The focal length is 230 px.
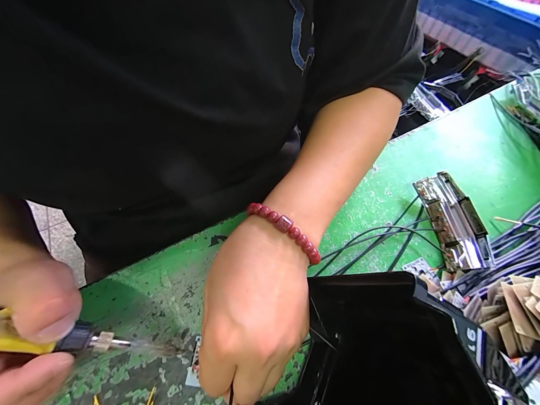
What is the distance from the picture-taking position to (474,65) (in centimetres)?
66.4

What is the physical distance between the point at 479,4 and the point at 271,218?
3.150ft

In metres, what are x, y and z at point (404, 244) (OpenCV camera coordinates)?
(0.134, 0.042, 0.230)

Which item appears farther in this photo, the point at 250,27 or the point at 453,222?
the point at 453,222

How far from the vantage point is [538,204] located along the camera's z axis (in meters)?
0.26

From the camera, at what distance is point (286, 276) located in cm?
15.0

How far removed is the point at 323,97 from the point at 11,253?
0.959 ft

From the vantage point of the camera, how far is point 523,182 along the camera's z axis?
0.28 meters

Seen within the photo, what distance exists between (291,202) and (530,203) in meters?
0.29

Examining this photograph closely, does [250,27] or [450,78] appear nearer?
[250,27]

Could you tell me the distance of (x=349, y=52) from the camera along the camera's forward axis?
18.2 centimetres

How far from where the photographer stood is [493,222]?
241 mm

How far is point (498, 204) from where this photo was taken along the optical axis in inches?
9.91

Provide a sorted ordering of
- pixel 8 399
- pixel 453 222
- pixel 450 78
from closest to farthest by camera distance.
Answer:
pixel 8 399
pixel 453 222
pixel 450 78

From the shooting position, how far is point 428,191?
0.25 meters

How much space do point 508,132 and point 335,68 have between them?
0.973 feet

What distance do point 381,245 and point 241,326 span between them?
0.17 m

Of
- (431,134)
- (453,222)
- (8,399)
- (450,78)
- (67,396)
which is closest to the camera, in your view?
(8,399)

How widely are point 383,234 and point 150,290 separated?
0.23 metres

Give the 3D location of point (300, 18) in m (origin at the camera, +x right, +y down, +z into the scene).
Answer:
(0.020, -0.117, 0.147)

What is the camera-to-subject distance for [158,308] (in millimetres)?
202

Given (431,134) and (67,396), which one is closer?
(67,396)

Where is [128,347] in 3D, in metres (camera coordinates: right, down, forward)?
(-0.094, 0.097, 0.154)
